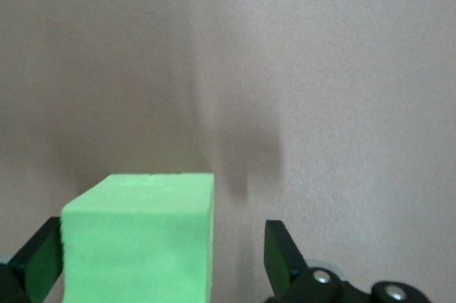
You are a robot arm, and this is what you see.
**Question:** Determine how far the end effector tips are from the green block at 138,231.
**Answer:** 4.4 centimetres

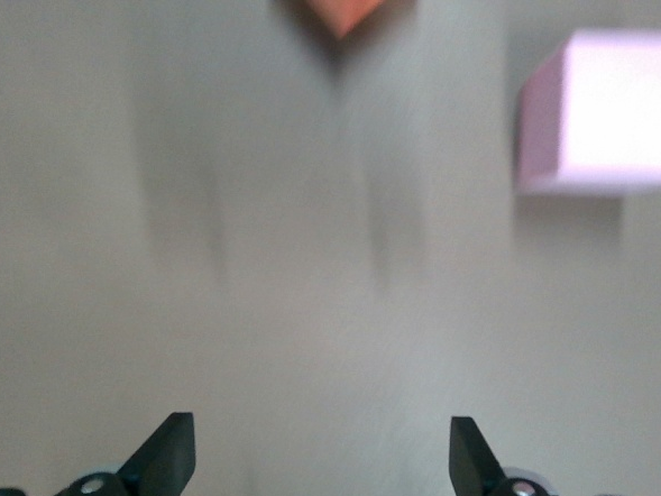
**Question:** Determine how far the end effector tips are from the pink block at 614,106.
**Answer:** 18.9 centimetres

